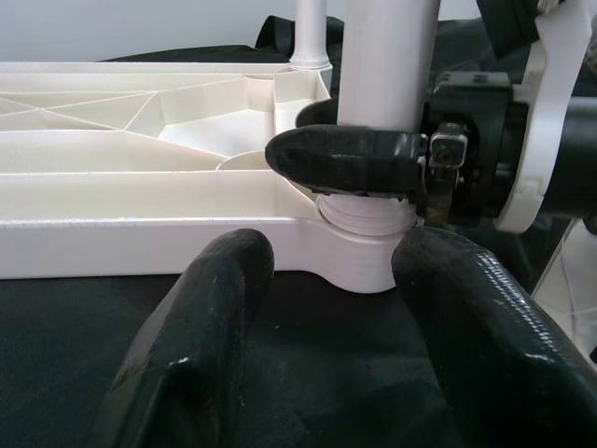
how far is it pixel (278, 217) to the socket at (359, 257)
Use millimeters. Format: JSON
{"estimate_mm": 41}
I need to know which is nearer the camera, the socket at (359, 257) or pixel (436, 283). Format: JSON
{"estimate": "pixel (436, 283)"}
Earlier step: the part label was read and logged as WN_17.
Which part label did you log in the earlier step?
WN_17
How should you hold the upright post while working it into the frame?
Firmly, keeping it upright
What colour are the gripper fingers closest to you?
They are black.
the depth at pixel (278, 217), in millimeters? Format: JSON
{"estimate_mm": 175}
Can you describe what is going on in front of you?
A pale plastic frame with a ribbed underside lies on a dark surface, with upright posts at its corners. Another gripper with dark fingers is closed around the nearer post. Two dark fingers of your own gripper reach in from the bottom of the view.
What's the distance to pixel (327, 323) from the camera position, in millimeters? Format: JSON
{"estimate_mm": 178}
